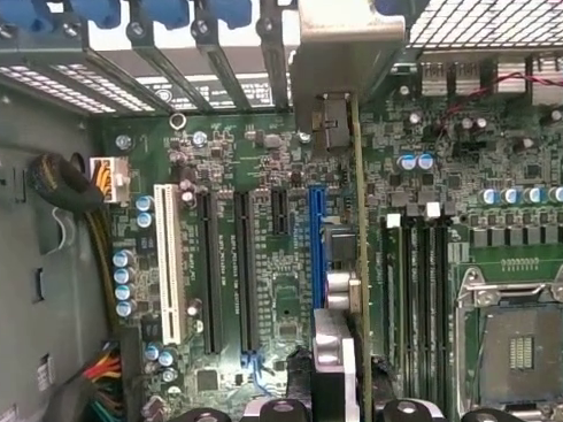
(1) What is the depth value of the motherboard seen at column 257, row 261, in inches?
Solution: Maybe 10.0 inches.
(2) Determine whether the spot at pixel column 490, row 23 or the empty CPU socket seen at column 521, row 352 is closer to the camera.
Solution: The spot at pixel column 490, row 23 sits closer.
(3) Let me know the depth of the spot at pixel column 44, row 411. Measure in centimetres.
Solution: Depth: 19.6 centimetres.
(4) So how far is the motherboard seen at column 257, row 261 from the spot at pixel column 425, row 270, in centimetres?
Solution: ~9.4 centimetres
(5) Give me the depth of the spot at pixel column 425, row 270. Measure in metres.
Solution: Close to 0.248 metres.
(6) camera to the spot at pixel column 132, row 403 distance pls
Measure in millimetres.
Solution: Roughly 240 millimetres.
